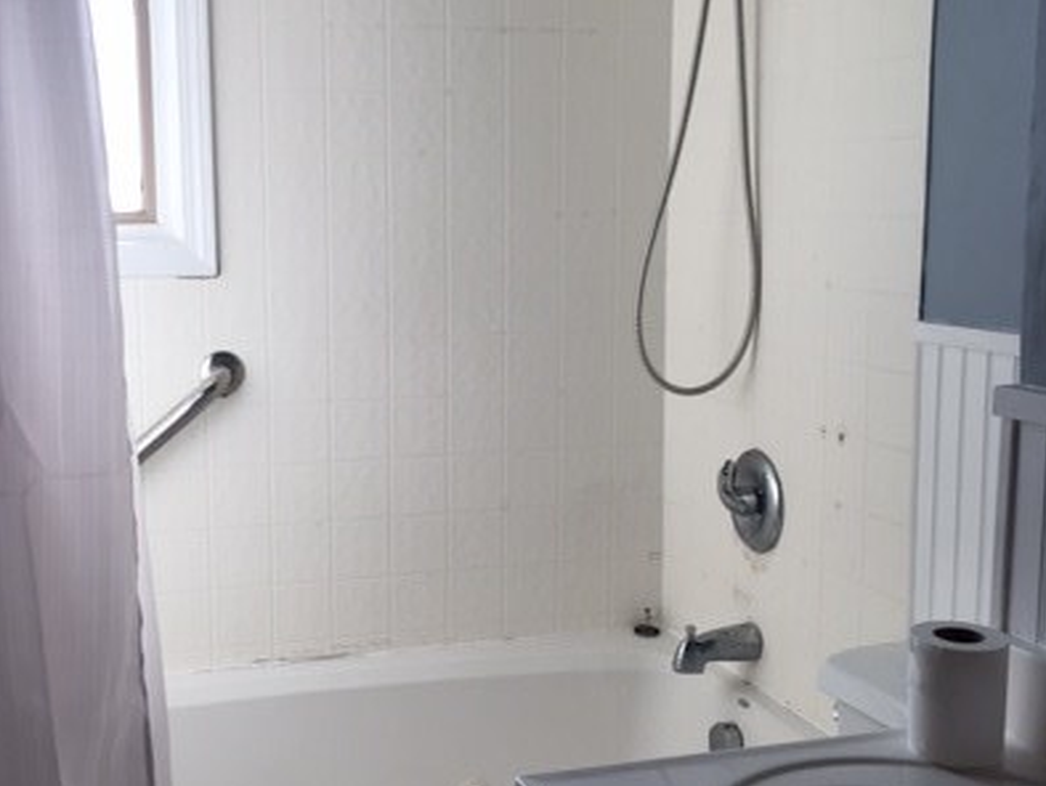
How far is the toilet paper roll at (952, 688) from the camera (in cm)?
126.4
